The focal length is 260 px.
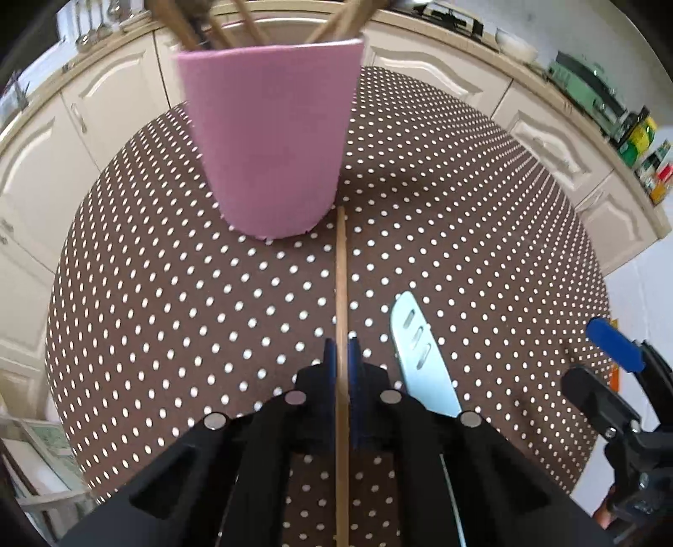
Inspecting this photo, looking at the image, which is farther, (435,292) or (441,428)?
(435,292)

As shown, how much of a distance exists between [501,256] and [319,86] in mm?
173

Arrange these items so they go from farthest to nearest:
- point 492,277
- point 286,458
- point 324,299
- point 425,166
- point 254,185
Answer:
1. point 425,166
2. point 492,277
3. point 324,299
4. point 254,185
5. point 286,458

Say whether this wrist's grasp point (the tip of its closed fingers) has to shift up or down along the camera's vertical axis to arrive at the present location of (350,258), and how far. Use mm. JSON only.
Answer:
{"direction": "up", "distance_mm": 48}

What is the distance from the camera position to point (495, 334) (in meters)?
0.144

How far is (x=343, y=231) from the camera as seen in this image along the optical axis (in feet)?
0.513

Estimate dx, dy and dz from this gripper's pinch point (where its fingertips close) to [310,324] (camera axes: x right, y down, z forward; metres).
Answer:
(-0.014, -0.012, 0.000)

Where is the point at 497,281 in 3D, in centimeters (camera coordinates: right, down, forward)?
(11.4, 0.0, 16.0)

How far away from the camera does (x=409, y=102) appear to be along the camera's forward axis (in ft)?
0.810

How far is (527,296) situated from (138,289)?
0.271 meters

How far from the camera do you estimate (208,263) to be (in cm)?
13.6

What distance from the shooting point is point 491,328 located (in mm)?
145

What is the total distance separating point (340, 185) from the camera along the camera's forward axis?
172mm

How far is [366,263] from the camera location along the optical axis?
0.490 feet

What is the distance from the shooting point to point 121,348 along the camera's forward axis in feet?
0.352

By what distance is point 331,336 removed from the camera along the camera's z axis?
0.425ft

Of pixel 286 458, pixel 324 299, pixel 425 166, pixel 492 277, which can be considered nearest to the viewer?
pixel 286 458

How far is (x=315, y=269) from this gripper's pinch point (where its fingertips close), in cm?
4.5

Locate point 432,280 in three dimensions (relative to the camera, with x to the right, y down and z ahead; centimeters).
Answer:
(5.7, 0.0, 15.1)

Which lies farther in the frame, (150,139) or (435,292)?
(150,139)

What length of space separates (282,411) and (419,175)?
19.0cm

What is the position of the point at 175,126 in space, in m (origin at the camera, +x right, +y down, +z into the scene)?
(-0.162, -0.154, 0.184)

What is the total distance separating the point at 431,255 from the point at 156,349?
0.175 metres

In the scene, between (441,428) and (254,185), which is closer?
(441,428)

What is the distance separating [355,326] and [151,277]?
0.125 metres

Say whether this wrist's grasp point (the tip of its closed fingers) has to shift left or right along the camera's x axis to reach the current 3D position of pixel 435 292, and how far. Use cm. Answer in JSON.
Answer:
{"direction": "right", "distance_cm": 5.9}

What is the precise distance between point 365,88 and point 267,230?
24.7 centimetres
